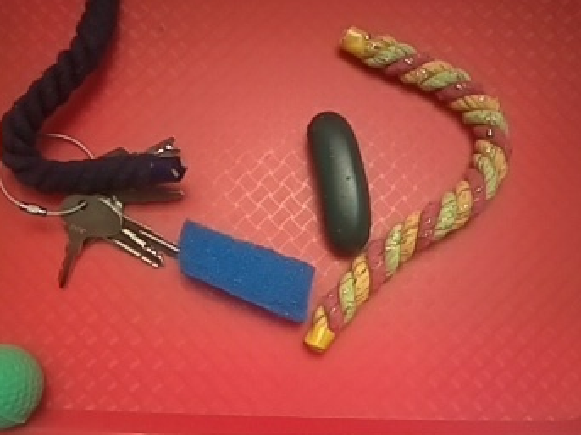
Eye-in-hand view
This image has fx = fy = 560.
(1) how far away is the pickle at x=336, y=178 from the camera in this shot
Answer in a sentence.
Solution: The pickle at x=336, y=178 lies at roughly 28.4 cm from the camera.
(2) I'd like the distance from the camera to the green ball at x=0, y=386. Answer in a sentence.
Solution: The green ball at x=0, y=386 is at a depth of 24.8 cm.
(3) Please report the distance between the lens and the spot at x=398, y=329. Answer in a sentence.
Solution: The picture puts the spot at x=398, y=329 at a depth of 29.0 cm.
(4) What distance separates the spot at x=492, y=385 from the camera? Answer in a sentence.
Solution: In this image, the depth of the spot at x=492, y=385 is roughly 28.6 cm.
